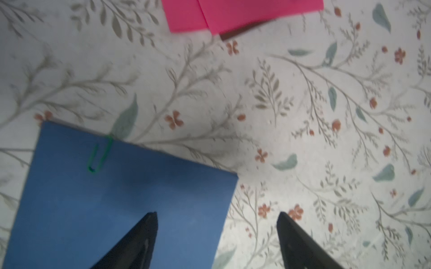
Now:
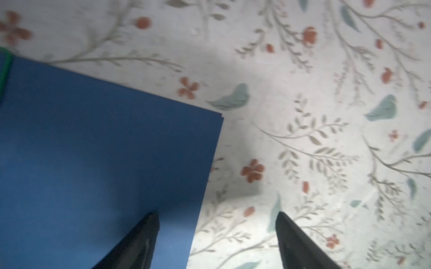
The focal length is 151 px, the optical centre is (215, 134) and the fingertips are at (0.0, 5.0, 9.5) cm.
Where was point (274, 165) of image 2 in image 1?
[310, 209]
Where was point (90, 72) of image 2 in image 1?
[209, 145]
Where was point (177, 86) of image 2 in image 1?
[255, 154]
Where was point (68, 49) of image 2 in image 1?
[199, 131]
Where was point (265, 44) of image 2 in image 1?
[309, 130]
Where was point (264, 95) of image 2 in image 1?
[306, 161]
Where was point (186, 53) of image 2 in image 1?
[262, 134]
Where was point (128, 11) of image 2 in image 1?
[234, 110]
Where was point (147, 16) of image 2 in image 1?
[244, 114]
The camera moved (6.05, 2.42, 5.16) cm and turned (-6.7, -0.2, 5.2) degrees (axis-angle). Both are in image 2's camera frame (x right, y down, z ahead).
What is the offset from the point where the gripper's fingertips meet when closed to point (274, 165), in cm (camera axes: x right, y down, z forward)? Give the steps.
Match in image 1: (310, 209)
Lens distortion: small
Corrected for the turn = (310, 209) rotated by (6.7, 0.2, -5.2) degrees = (312, 180)
Parallax in x = 312 - 274 = 38 px
Pixels from centre = 312 - 215 = 97 px
Depth = (focal length * move right - pixels from centre * move ahead) / parallax = (151 * 6.05 - 97 * 5.16) / 38 = (913.55 - 500.52) / 38 = 413.03 / 38 = 10.9 cm
Right of the camera = (x - centre x) * depth / focal length = (274 - 215) * 10.9 / 151 = 4.3 cm
Down from the camera = (y - centre y) * depth / focal length = (165 - 134) * 10.9 / 151 = 2.2 cm
From the fingertips = (right, down, depth) - fingertips = (4.3, 2.2, 10.9) - (0.0, 5.0, 9.5) = (4.3, -2.8, 1.4) cm
If I closed now, would that point be between the fingertips? no
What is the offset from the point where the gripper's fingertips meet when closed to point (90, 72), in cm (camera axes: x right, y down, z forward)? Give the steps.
Match in image 1: (209, 145)
Lens distortion: small
Corrected for the turn = (209, 145) rotated by (6.7, 0.2, -5.2) degrees = (210, 128)
Parallax in x = 210 - 90 = 120 px
Pixels from centre = 210 - 215 = -5 px
Depth = (focal length * move right - pixels from centre * move ahead) / parallax = (151 * 6.05 - (-5) * 5.16) / 120 = (913.55 - (-25.8)) / 120 = 939.35 / 120 = 7.8 cm
Right of the camera ~ -6.5 cm
Down from the camera ~ -3.0 cm
From the fingertips = (right, down, depth) - fingertips = (-6.5, -3.0, 7.8) - (0.0, 5.0, 9.5) = (-6.5, -8.0, -1.7) cm
If I closed now, would that point be between the fingertips? no
